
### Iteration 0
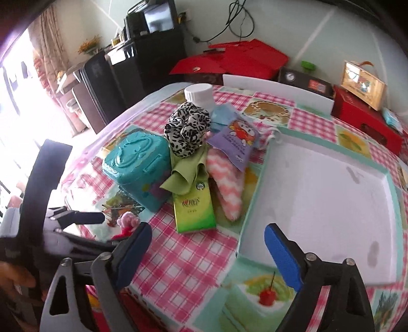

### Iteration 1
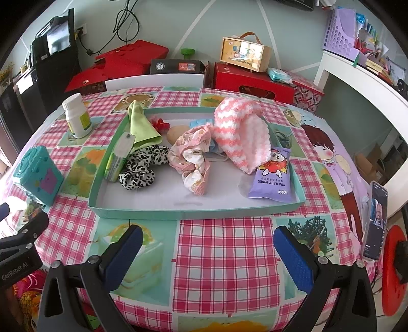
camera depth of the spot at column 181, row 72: 0.45 m
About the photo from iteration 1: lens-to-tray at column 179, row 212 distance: 0.17 m
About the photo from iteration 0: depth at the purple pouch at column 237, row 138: 0.23 m
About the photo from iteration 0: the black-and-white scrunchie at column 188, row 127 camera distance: 0.20 m
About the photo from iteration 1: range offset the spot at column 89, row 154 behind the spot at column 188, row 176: 0.03 m
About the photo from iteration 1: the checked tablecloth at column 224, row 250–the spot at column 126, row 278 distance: 0.12 m
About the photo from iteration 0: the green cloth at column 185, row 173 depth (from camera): 0.19 m
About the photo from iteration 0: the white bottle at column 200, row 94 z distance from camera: 0.23 m
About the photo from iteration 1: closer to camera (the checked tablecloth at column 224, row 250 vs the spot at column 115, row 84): the checked tablecloth at column 224, row 250
